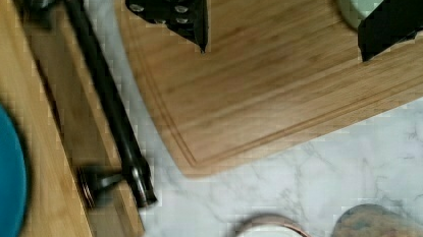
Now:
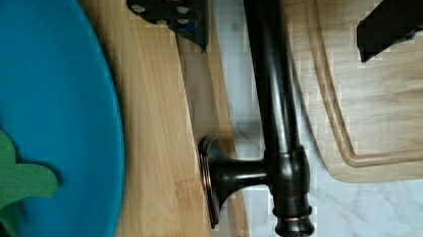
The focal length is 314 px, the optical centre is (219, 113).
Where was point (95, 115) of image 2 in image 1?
[12, 152]
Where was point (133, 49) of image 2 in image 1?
[30, 118]
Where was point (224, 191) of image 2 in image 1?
[99, 190]
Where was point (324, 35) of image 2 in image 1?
[162, 95]
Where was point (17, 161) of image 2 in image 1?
out of view
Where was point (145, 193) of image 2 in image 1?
[46, 192]
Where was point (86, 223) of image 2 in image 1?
[13, 212]
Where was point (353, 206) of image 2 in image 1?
[210, 197]
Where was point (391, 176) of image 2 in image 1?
[220, 169]
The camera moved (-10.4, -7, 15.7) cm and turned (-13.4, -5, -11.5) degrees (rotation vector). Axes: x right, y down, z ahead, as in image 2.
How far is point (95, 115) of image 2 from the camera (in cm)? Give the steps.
Same point in image 1: (12, 152)
Lens distortion: small
Corrected for the turn = (12, 152) rotated by (13.4, 5, 11.5) degrees = (51, 41)
Disparity in y = 41 - 115 = -74 px
Pixels from centre = 41 - 113 = -72 px
Depth = (focal length × move down - pixels from centre × move ahead) / disparity = (314 × (-7) - (-72) × 15.7) / (-74) = (-2198 - (-1130.4)) / (-74) = -1067.6 / (-74) = 14.4 cm
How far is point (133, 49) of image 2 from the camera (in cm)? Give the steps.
Same point in image 1: (30, 118)
Lens distortion: small
Corrected for the turn = (30, 118) rotated by (13.4, 5, 11.5) degrees = (69, 10)
Disparity in x = 69 - 133 = -64 px
Pixels from centre = 69 - 219 = -150 px
Depth = (focal length × move right - pixels from centre × move ahead) / disparity = (314 × (-10.4) - (-150) × 15.7) / (-64) = (-3265.6 - (-2355)) / (-64) = -910.6 / (-64) = 14.2 cm
